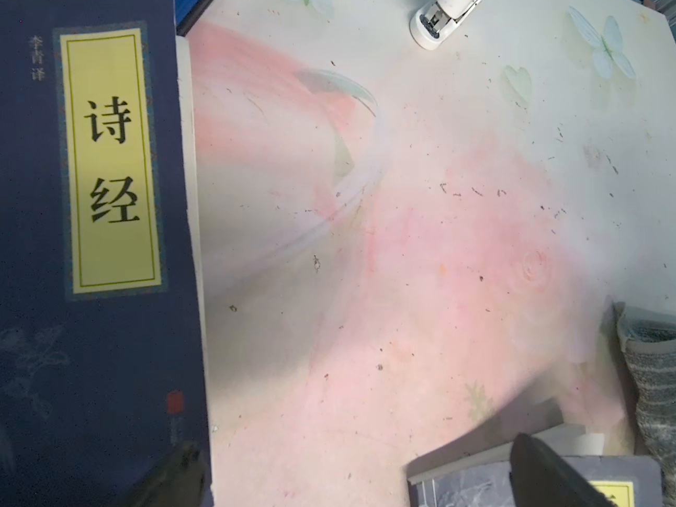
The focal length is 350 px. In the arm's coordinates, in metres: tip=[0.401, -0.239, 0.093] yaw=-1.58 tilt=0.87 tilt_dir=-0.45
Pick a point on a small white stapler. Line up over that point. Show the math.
Small white stapler: pixel (447, 7)
Going straight down, the gripper lands at: (281, 410)
Gap right in the picture ≈ 0.087 m
Gap up in the picture ≈ 0.227 m
Picture right, in the arm's axes = (cos(yaw), sin(yaw)) = (cos(-1.58), sin(-1.58)) = (-0.009, -1.000)
Picture up, in the arm's axes = (-sin(yaw), cos(yaw)) = (1.000, -0.009)
Move = gap right · picture right + gap up · picture up = 0.087 · (-0.009, -1.000) + 0.227 · (1.000, -0.009) = (0.226, -0.089) m
Goal = tip + move = (0.401, -0.239) + (0.226, -0.089) = (0.627, -0.328) m
Length of the move = √(0.226² + (-0.089)²) = 0.243 m
Lined up already (within 0.02 m)? 0.243 ≥ 0.02, so no
